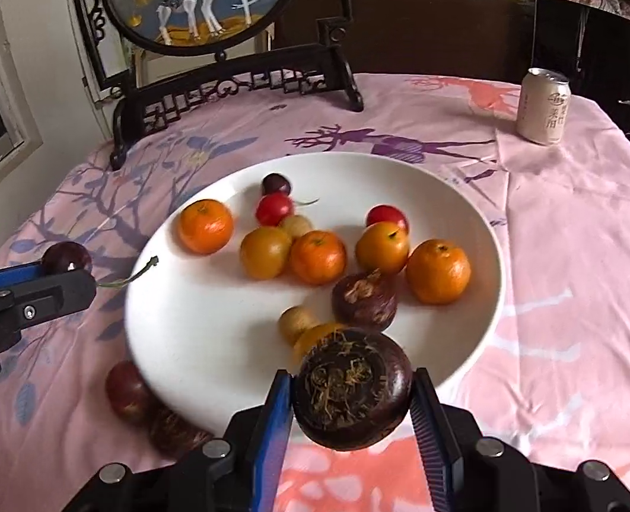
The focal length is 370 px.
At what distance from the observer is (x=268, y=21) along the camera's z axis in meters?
0.459

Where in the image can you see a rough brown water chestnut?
(354, 388)

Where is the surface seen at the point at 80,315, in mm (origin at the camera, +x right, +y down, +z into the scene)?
(-208, 47, 272)

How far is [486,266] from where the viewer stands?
0.696 ft

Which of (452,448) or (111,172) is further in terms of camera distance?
(111,172)

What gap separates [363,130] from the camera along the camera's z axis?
0.430 metres

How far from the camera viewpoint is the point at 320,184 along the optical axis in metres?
0.323

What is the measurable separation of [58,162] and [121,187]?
1.042 meters

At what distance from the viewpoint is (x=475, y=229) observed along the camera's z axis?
0.778 ft

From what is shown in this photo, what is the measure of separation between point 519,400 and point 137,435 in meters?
0.232

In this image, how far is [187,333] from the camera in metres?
0.233

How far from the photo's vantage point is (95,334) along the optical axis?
9.97 inches

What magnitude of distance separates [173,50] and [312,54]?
211 mm

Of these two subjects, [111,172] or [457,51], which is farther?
[457,51]

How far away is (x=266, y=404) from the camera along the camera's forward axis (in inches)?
3.71

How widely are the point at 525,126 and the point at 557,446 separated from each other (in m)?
0.380

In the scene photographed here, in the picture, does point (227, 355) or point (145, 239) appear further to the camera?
point (145, 239)

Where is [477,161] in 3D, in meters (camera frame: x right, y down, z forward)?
(0.167, -0.103, 0.347)
